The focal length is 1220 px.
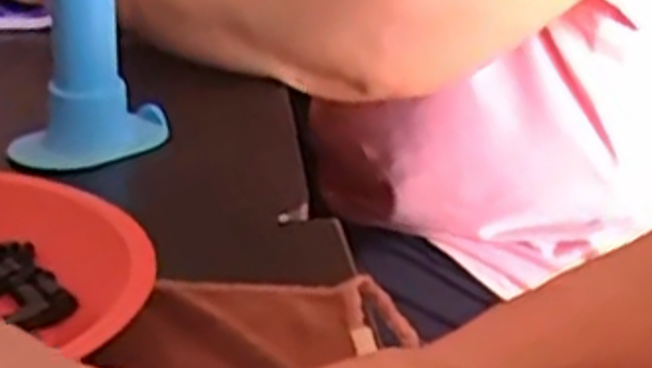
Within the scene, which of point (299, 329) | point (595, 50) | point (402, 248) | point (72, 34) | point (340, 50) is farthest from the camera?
point (402, 248)

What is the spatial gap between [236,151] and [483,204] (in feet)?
0.723

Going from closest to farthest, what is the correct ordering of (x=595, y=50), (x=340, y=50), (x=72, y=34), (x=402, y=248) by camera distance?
(x=72, y=34)
(x=340, y=50)
(x=595, y=50)
(x=402, y=248)

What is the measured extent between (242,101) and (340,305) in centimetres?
28.4

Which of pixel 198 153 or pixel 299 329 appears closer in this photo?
pixel 299 329

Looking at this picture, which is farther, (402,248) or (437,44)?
(402,248)

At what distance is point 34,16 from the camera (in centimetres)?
87.7

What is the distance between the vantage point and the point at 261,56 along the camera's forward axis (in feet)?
2.400

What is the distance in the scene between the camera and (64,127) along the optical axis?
2.038ft

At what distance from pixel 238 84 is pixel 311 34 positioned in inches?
2.13

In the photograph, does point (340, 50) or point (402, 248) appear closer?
point (340, 50)

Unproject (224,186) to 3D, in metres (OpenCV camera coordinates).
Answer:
(-0.063, 0.002, 0.751)

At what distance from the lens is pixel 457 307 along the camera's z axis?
2.849 feet

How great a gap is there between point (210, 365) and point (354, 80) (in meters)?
0.325

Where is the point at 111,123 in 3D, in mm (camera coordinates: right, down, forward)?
(-114, -32, 640)

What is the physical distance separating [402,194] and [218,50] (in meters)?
0.235

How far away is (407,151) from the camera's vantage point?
2.911ft

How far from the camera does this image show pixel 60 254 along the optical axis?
19.08 inches

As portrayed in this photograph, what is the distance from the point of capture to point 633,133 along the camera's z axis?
0.863m

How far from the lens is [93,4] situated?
1.988 feet

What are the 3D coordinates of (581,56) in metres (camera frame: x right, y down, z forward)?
(0.168, -0.084, 0.818)

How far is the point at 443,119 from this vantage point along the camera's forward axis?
87.0cm
